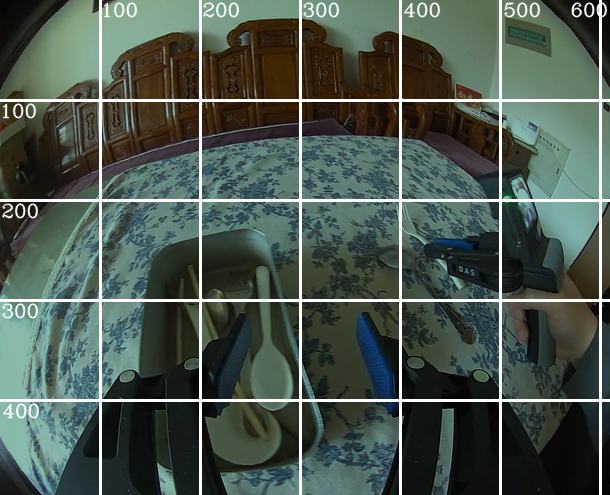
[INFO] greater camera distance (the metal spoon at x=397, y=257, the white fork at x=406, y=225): The white fork.
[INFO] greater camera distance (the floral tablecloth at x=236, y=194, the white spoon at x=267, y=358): The floral tablecloth.
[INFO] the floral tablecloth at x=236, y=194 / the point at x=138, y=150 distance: 1.126 metres.
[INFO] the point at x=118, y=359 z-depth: 0.176 metres.
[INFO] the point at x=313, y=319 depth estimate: 0.224 metres.
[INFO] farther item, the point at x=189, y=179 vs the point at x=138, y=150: The point at x=138, y=150.
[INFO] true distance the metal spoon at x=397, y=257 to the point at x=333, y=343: 0.139 metres.
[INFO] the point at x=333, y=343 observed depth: 0.206 metres.
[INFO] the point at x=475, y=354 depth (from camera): 0.186 metres.
